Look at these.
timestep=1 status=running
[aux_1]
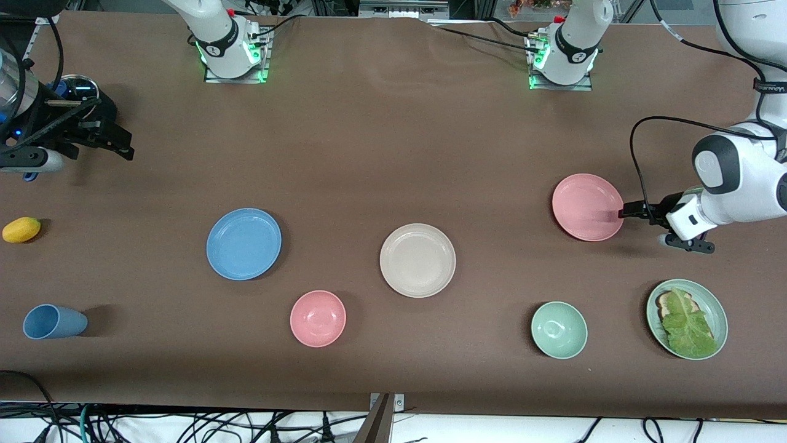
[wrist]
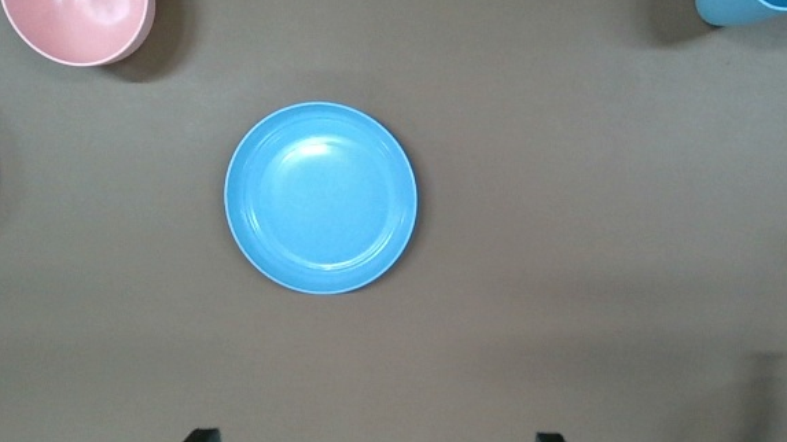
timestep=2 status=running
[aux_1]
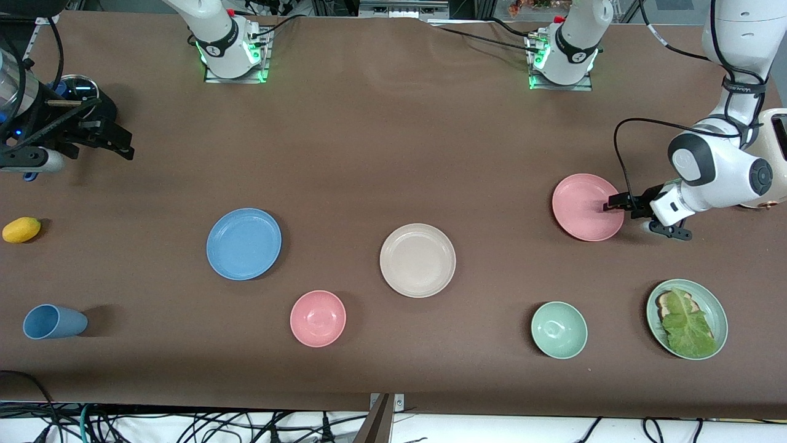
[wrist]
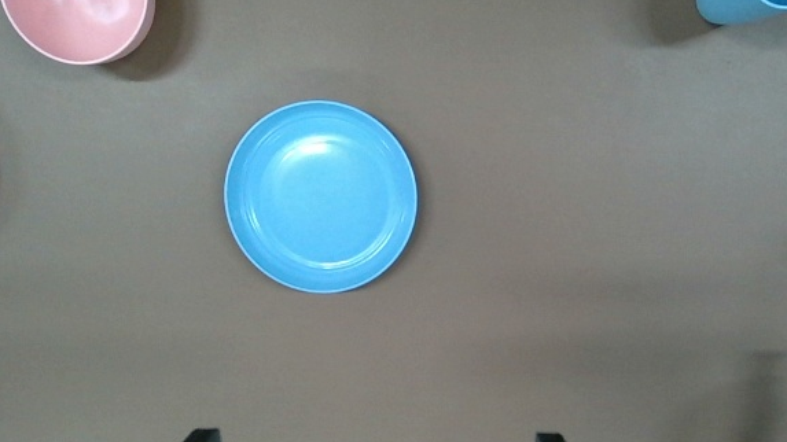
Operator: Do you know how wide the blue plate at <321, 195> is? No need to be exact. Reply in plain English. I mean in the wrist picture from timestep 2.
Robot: The physical width of the blue plate at <321, 195> comes out to 20 centimetres.
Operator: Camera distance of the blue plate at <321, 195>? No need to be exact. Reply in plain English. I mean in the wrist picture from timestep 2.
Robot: The distance from the camera to the blue plate at <321, 195> is 56 centimetres.
